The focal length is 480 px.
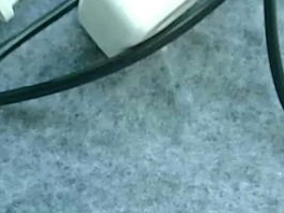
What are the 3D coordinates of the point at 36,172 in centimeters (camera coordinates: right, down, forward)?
(-3.2, 2.0, 14.5)

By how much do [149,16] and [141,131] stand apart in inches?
1.58

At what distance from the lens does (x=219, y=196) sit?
0.148 metres

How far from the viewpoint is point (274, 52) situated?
0.149 metres

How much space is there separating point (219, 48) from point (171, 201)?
2.06 inches

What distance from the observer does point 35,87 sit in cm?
14.5

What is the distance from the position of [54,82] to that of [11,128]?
21mm

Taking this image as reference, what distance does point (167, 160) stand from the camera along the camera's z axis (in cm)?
15.0

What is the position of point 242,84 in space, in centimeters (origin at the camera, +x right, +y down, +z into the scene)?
(3.3, -0.7, 15.8)

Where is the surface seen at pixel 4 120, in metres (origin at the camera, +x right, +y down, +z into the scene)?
(-0.042, 0.005, 0.149)

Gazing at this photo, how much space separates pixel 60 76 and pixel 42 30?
0.074ft

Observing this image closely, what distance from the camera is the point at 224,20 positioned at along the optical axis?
16.3 cm

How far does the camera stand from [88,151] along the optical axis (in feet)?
0.487

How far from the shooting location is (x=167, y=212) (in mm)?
146

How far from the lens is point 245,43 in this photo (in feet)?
0.531

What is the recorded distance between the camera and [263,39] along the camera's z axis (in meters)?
0.163

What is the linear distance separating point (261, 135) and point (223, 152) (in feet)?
0.046

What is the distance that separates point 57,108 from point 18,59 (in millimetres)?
20
